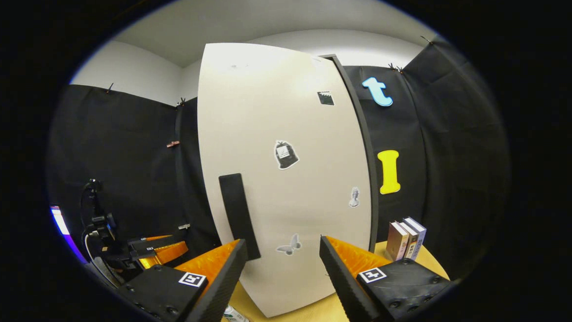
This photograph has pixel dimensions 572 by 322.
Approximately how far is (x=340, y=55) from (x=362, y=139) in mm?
1057

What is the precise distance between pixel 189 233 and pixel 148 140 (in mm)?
790

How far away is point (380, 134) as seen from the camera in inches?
30.00

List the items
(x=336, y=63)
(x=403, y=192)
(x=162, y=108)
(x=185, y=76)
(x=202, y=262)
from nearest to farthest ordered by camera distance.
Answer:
(x=202, y=262)
(x=336, y=63)
(x=403, y=192)
(x=162, y=108)
(x=185, y=76)

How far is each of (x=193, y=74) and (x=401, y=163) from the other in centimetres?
181.9

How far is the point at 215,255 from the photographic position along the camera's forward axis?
0.311 feet

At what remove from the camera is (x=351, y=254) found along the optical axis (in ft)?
0.307

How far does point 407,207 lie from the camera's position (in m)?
0.698

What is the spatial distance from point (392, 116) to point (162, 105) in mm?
1647

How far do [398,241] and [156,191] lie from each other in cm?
128.1

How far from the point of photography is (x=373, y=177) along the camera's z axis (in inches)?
12.03

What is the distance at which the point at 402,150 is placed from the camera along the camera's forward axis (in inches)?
28.72

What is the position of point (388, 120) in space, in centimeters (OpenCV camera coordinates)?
(60.2, -28.0, 75.5)

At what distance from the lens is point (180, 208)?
2.714ft

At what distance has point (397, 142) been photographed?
2.424 feet

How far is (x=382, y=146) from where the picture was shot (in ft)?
2.486

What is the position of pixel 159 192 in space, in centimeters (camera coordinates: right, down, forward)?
(-80.9, 21.8, 74.4)

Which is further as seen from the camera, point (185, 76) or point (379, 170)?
point (185, 76)

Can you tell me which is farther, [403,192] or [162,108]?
[162,108]

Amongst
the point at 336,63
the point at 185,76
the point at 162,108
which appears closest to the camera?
the point at 336,63

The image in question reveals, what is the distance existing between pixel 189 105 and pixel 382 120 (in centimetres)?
135.9

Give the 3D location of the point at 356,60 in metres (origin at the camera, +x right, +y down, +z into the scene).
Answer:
(0.533, -0.854, 0.848)

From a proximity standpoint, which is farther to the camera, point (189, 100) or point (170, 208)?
point (189, 100)
